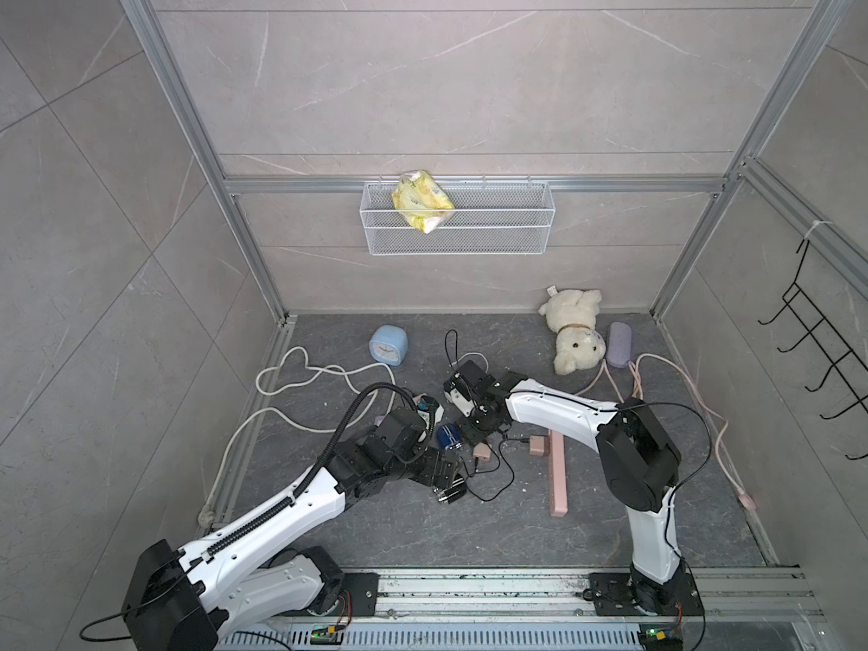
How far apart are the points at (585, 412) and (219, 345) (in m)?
0.853
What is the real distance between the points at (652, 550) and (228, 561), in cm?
57.9
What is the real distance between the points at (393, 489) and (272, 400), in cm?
41.3
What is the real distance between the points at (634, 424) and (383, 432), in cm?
36.4
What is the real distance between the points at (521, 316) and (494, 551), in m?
0.677
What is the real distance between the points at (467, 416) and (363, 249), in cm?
46.7
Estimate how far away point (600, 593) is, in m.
0.749
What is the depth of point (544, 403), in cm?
61.7
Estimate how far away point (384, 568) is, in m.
0.788
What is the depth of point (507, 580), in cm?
77.5
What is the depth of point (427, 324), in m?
1.211
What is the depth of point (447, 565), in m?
0.789
